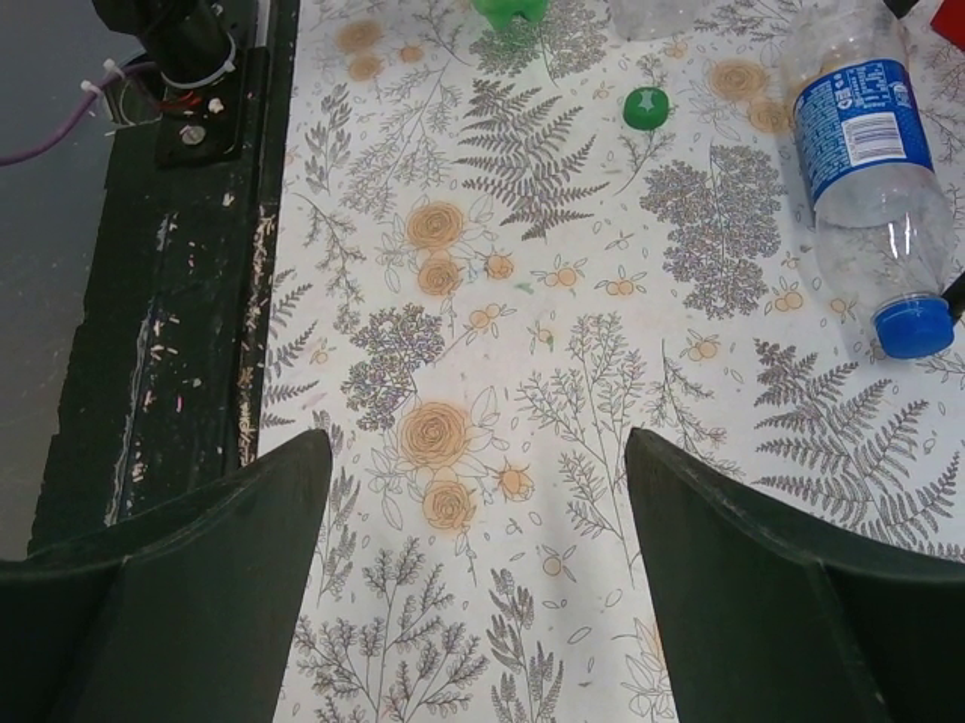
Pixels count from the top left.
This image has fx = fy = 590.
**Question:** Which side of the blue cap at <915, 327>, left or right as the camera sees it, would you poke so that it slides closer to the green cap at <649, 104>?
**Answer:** Right

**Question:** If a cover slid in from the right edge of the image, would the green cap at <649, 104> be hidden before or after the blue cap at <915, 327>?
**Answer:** After

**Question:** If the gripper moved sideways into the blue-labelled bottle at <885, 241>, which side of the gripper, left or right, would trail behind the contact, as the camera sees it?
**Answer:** Left

